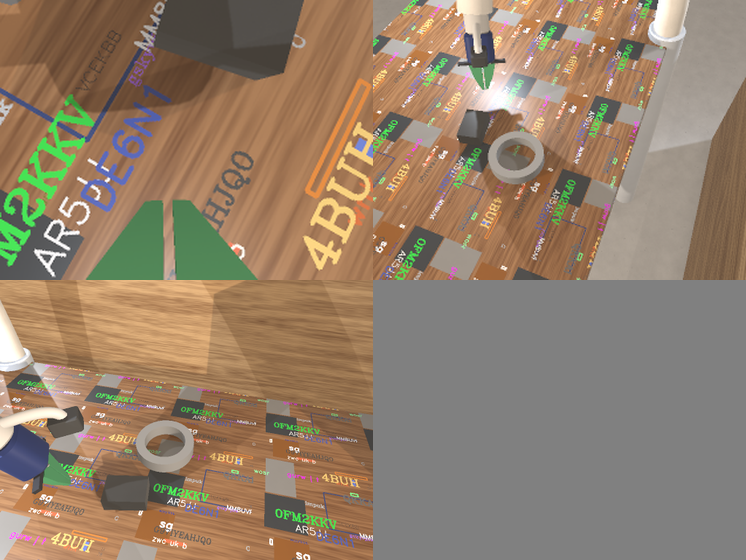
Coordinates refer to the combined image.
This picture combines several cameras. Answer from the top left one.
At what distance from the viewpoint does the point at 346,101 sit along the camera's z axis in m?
0.151

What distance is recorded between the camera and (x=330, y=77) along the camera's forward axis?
0.488 feet

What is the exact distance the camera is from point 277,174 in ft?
0.488

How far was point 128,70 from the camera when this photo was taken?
13.6 centimetres

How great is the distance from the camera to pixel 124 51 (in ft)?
0.442

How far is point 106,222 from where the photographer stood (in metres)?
0.140

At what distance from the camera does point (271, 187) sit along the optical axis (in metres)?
0.149
